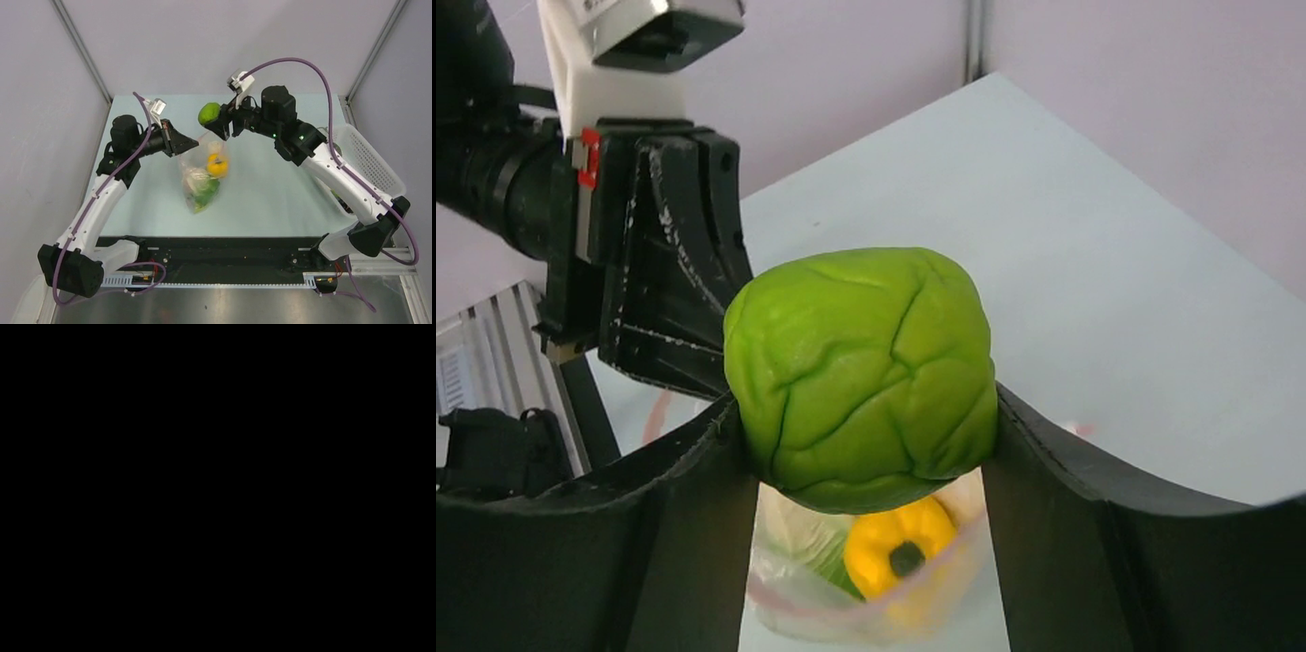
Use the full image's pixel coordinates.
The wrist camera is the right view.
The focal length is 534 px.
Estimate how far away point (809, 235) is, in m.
0.691
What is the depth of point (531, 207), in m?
0.219
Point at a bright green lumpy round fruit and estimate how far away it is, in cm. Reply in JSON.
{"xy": [860, 376], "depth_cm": 11.0}
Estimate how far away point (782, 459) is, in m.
0.113
